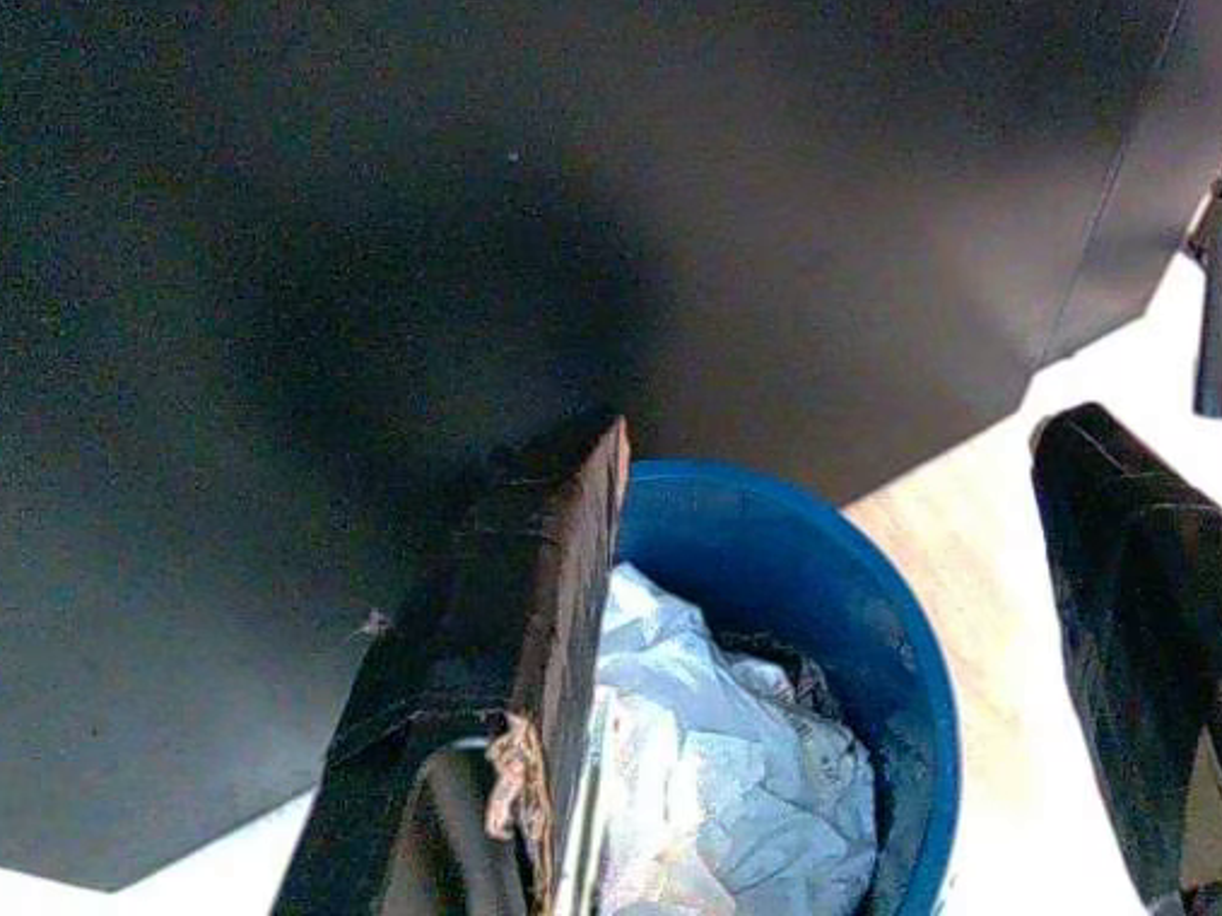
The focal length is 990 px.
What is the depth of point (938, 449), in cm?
85.4
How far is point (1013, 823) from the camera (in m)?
0.69
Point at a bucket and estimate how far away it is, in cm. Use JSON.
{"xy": [731, 541], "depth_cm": 59.4}
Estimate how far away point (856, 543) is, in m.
0.53
